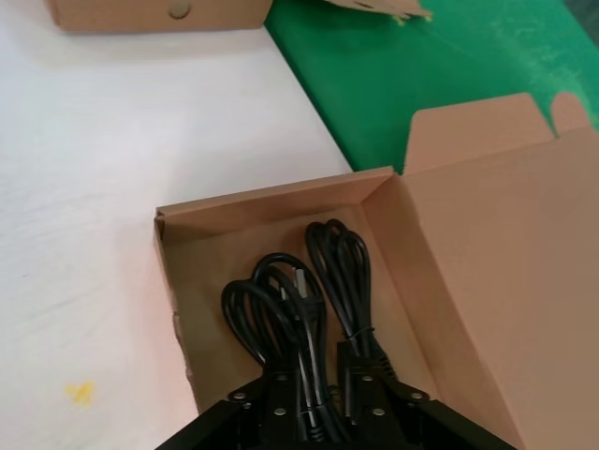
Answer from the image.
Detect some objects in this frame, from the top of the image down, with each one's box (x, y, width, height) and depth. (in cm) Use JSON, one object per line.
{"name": "open brown cardboard box", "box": [155, 94, 444, 356], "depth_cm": 26.1}
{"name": "black coiled cable", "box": [305, 219, 91, 159], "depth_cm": 25.0}

